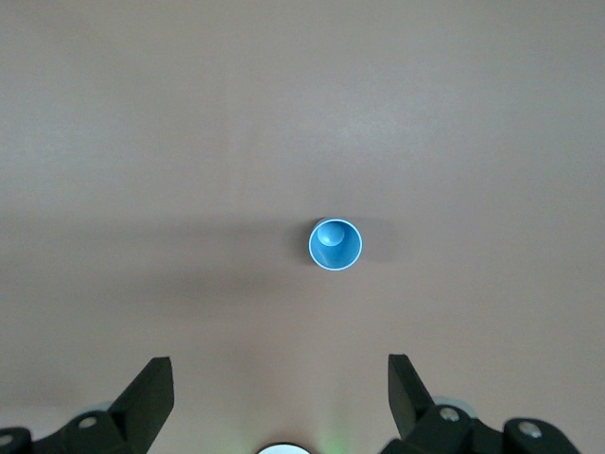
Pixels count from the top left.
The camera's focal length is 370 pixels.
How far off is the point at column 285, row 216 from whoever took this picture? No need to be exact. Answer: 64 cm.
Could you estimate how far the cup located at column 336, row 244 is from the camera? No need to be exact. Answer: 64 cm.
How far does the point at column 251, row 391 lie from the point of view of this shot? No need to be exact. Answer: 70 cm.
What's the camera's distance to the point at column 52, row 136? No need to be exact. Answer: 62 cm.
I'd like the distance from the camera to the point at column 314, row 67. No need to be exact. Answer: 60 cm.
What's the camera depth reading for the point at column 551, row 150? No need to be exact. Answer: 62 cm.
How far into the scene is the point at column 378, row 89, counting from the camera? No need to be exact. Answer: 60 cm.
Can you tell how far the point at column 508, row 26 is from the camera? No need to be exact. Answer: 58 cm.
